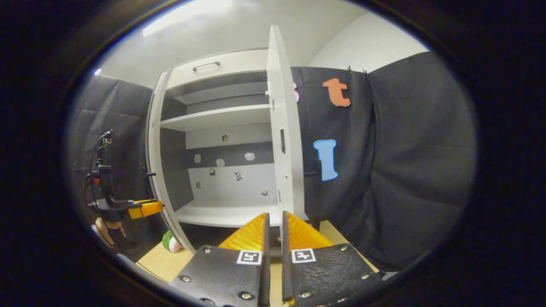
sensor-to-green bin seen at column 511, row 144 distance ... Green bin not visible.
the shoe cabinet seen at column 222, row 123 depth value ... 48.6 cm.
